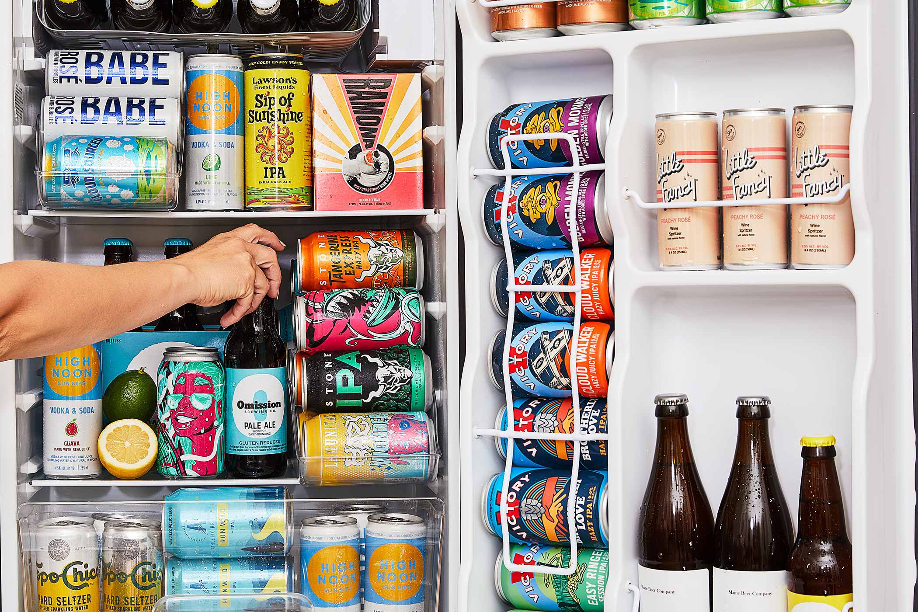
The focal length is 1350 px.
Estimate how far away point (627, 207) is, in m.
1.180
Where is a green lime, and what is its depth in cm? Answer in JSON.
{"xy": [130, 396], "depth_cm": 134.6}
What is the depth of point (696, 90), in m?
1.250
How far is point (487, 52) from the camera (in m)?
1.220
